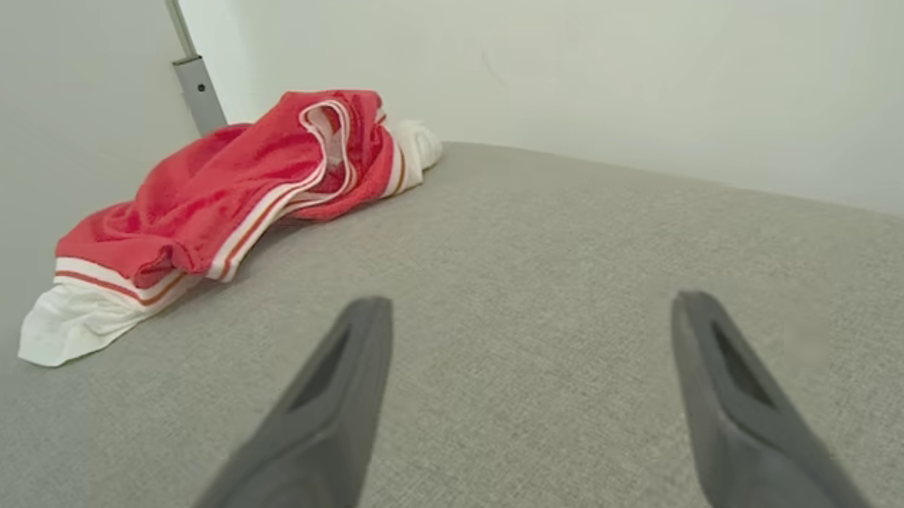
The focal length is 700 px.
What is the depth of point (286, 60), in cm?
100.7
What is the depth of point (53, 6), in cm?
90.3
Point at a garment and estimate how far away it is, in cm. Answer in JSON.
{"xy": [228, 205], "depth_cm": 44.8}
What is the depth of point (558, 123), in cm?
73.0
